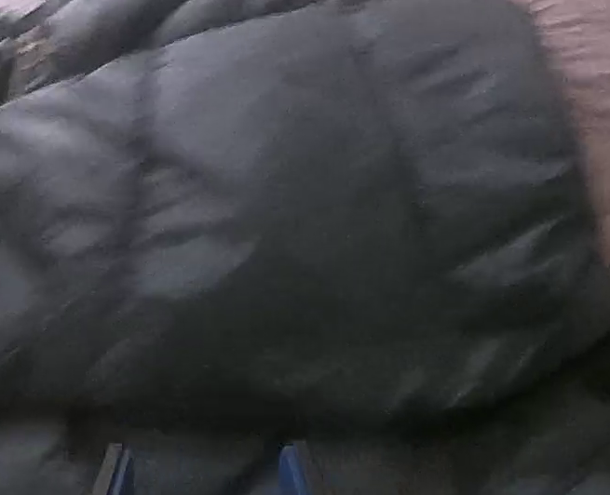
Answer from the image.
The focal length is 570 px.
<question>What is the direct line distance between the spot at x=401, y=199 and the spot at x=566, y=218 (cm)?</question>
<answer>5.1 cm.</answer>
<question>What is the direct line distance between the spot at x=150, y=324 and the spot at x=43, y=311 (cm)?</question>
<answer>4.1 cm.</answer>
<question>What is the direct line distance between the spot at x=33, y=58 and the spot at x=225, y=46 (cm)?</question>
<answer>14.9 cm.</answer>
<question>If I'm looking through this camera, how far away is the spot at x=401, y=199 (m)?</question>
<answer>0.172 m.</answer>
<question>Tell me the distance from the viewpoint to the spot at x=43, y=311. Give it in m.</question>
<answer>0.171 m.</answer>
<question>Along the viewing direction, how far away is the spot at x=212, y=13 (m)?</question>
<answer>0.281 m.</answer>
